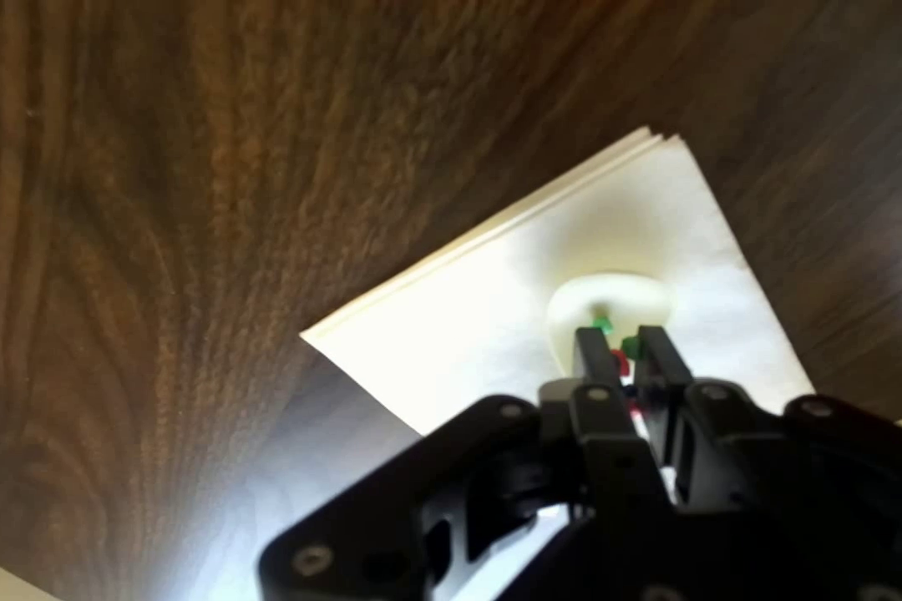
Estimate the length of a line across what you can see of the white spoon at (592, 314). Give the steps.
Actual span ≈ 3.8 cm
Edge pixels: (548, 338), (659, 280)
Span in the image = √((659 - 548)² + (338 - 280)²) = 125 px
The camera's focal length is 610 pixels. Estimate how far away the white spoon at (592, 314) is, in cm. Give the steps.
Depth = focal length · actual span / span in the image = 610 · 3.8 / 125 = 18.5 cm
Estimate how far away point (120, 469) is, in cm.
24.0
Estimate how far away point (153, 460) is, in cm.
23.6
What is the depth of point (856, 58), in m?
0.137
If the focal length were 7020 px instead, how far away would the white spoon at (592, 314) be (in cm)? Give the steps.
Depth = focal length · actual span / span in the image = 7020 · 3.8 / 125 = 213.4 cm
